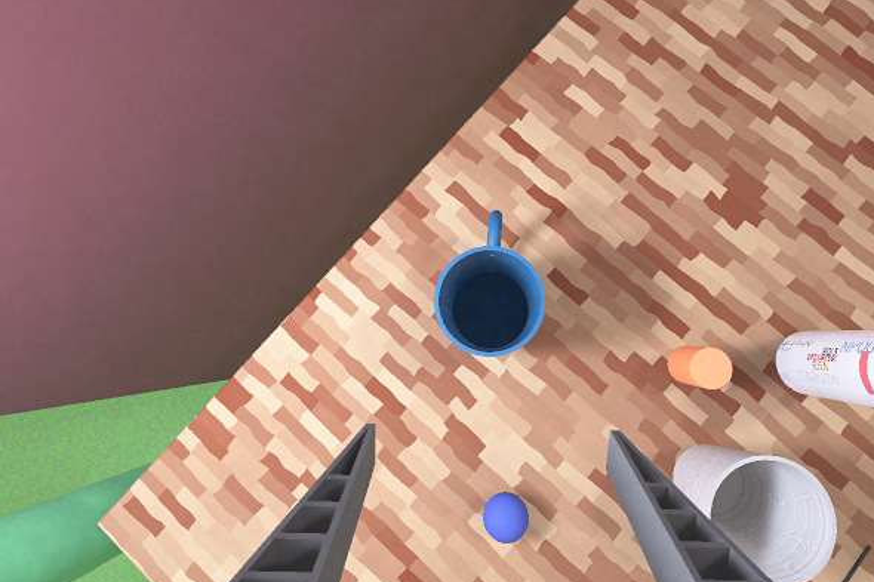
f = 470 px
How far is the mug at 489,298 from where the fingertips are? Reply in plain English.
The mug at 489,298 is located 28.2 centimeters from the end effector's fingertips.
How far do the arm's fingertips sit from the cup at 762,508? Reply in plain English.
Measured from the fingertips, the cup at 762,508 is 33.8 centimeters away.
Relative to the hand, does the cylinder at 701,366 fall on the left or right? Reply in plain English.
To reach the cylinder at 701,366, the hand has to go right.
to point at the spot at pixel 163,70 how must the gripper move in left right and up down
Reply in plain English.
To point right at the spot at pixel 163,70, I need to shift 22.1 centimeters to the left and 14.5 centimeters up.
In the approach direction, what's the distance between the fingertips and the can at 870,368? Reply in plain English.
The gripper's remaining advance to be level with the can at 870,368 is 15.3 centimeters.
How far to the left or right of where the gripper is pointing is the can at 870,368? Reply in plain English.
Compared with the fingertips, the can at 870,368 sits off to the side by 24.9 centimeters to the right.
